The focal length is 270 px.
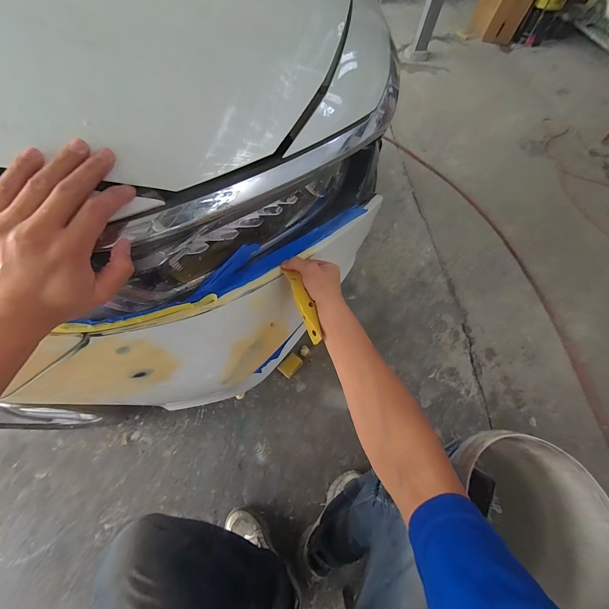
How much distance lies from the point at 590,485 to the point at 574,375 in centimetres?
66.4

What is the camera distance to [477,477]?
25.68 inches

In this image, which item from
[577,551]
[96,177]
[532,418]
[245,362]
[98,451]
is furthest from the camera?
[532,418]

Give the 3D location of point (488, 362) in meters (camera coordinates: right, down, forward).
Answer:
(0.693, 0.217, 1.008)

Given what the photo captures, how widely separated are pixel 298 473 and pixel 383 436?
2.075ft

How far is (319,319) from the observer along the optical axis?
383mm

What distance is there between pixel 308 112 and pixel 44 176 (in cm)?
29.6

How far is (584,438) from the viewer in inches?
36.39

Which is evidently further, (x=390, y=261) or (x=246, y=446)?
(x=390, y=261)

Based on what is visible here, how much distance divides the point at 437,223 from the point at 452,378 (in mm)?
748

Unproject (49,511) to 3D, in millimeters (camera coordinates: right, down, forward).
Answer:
(-701, 568, 736)

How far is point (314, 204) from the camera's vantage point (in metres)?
0.512

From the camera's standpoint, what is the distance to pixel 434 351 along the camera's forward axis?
39.37 inches

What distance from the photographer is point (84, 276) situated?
0.751ft

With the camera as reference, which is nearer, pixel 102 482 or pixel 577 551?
pixel 577 551

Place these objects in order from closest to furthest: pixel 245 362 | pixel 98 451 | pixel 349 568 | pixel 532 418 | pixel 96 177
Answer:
pixel 96 177 < pixel 245 362 < pixel 349 568 < pixel 98 451 < pixel 532 418

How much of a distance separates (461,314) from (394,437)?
3.149 ft

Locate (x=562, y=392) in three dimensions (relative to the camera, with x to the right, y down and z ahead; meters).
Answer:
(0.948, 0.322, 0.983)

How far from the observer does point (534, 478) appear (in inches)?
25.18

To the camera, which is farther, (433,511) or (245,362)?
(245,362)

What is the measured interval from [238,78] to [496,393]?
4.717ft

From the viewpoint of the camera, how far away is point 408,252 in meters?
1.224

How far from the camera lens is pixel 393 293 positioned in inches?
43.99
